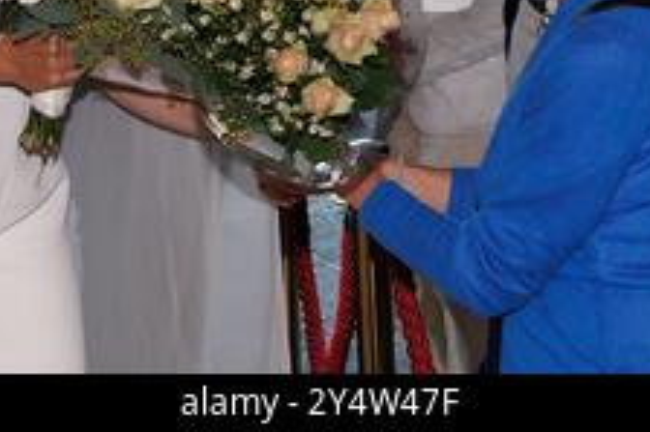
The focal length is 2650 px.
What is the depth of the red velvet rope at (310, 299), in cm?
562.1
